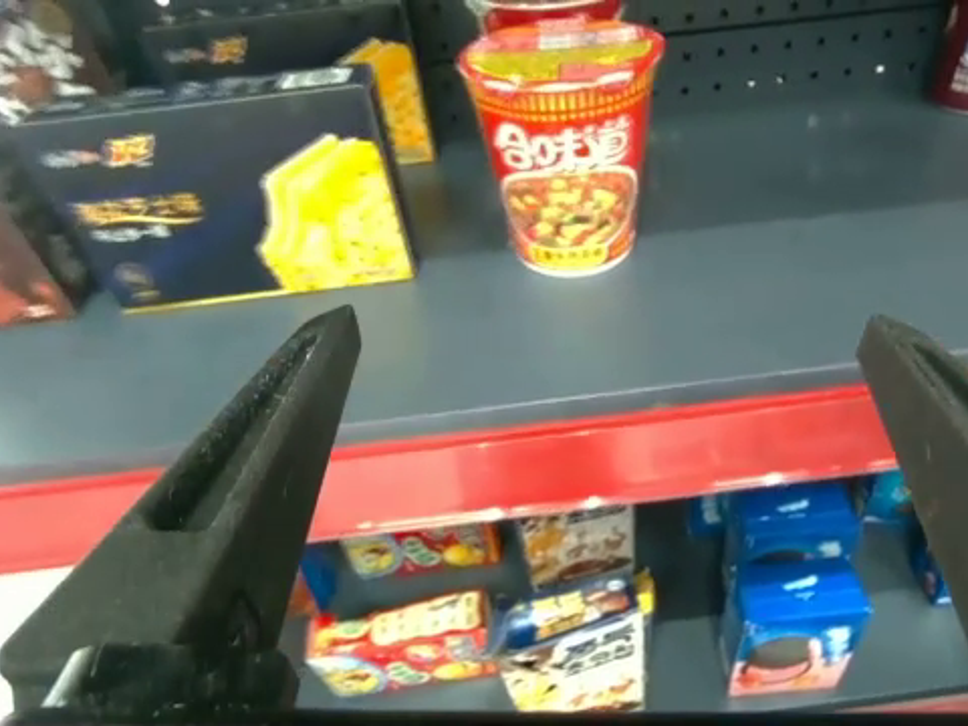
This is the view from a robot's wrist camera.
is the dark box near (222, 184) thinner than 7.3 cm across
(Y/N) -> N.
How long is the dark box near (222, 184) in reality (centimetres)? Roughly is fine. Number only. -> 16
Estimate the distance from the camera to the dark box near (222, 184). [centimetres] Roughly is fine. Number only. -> 31
